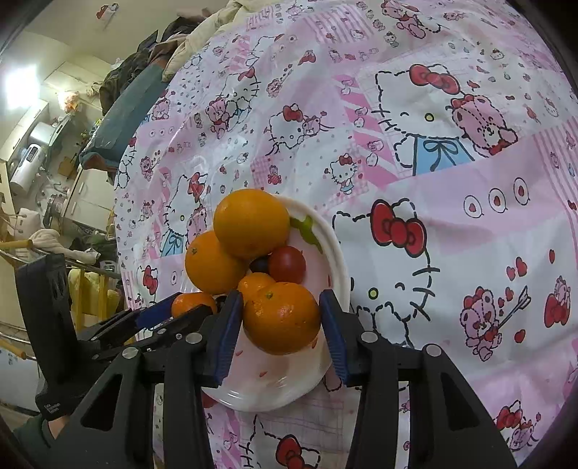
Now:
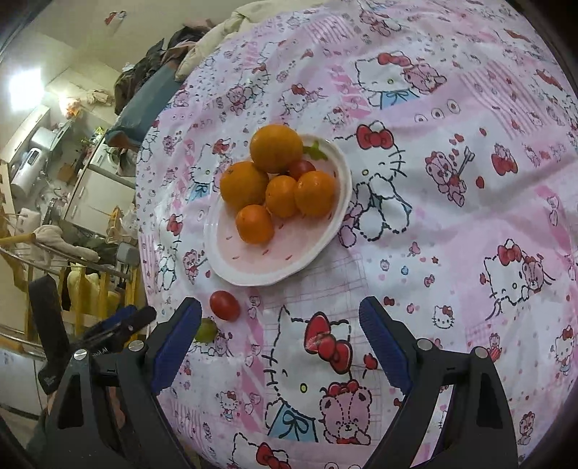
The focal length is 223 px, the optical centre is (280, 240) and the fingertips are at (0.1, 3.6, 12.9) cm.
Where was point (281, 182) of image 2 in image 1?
[255, 284]
